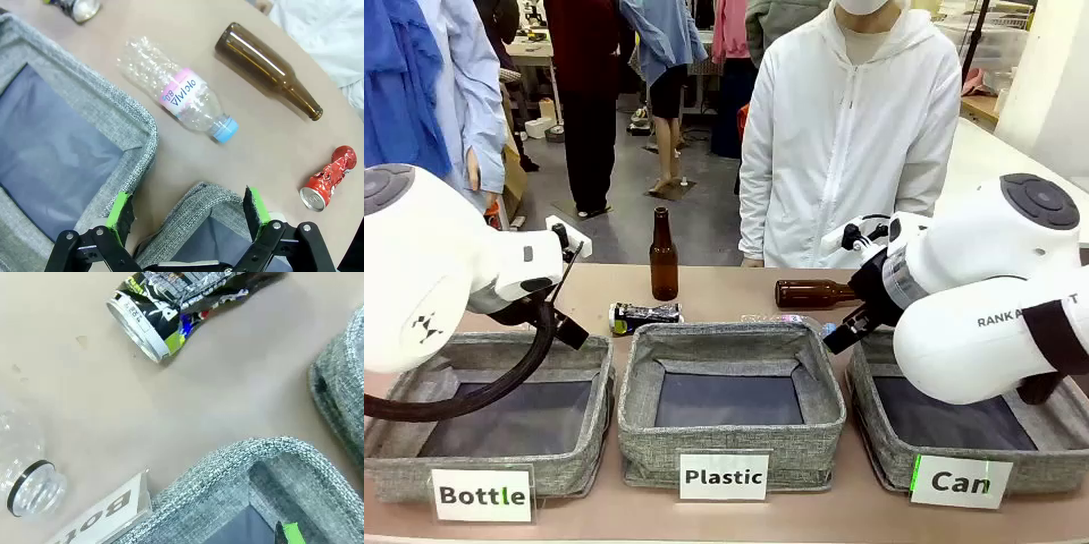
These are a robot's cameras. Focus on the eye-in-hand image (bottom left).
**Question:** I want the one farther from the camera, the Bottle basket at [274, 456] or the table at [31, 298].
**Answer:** the table

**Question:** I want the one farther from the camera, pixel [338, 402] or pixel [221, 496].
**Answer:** pixel [221, 496]

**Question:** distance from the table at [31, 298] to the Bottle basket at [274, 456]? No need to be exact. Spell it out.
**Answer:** twenty-four centimetres

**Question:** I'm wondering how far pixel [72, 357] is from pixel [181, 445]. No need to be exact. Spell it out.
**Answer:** eleven centimetres

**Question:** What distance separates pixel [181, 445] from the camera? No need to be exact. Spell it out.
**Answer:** twenty-five centimetres

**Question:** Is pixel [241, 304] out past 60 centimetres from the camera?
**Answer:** no

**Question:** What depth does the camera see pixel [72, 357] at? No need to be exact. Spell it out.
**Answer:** twenty-seven centimetres

